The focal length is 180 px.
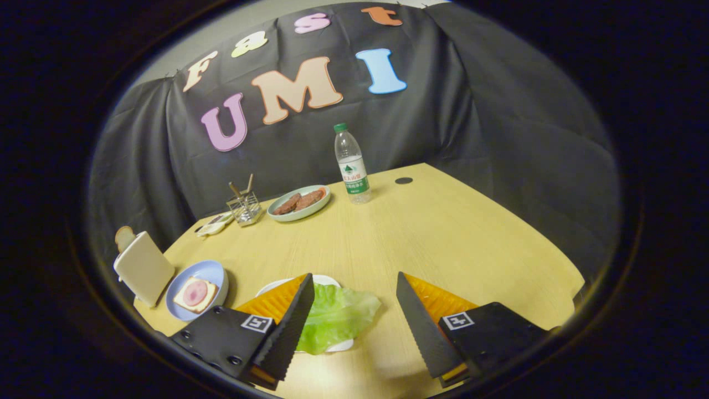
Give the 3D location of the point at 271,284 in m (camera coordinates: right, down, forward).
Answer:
(-0.153, 0.154, 0.262)

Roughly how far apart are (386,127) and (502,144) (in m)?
0.525

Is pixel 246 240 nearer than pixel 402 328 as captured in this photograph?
No

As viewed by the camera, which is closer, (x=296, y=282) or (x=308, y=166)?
(x=296, y=282)

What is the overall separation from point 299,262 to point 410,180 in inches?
17.84

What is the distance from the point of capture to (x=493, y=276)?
178 mm

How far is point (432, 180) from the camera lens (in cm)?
54.9

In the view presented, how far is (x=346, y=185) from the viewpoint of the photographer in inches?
19.34

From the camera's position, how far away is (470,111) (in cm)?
61.7

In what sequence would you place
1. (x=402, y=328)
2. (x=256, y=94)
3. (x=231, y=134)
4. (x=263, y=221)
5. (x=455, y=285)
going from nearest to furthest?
(x=402, y=328) → (x=455, y=285) → (x=263, y=221) → (x=256, y=94) → (x=231, y=134)

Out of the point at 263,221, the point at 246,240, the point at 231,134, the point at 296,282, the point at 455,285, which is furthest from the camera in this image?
the point at 231,134

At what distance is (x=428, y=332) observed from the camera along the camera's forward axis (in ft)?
0.221

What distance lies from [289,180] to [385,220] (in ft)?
2.012

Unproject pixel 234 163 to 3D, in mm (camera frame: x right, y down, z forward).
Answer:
(-649, -255, 762)

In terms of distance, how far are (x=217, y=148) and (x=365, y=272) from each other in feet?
3.321

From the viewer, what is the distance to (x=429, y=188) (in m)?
0.492

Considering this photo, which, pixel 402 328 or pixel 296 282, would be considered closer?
pixel 296 282

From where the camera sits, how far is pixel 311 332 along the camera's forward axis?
15.4cm

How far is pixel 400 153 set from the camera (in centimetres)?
74.7

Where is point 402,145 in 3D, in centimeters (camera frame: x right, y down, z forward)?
(18.9, -30.2, 73.0)

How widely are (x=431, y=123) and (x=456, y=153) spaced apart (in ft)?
0.641

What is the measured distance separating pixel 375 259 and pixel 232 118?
98.3 centimetres

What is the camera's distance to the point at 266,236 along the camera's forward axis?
17.41 inches
